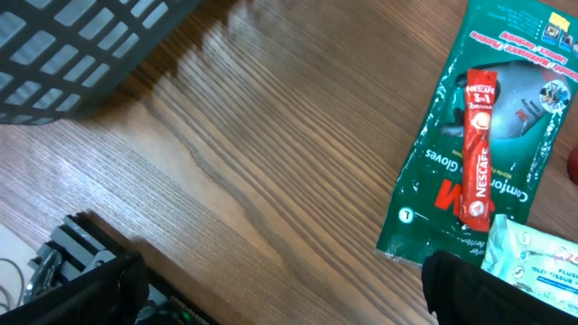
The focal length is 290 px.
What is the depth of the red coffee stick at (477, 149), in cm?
28.1
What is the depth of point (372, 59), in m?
0.304
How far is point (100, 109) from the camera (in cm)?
30.0
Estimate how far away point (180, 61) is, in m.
0.302
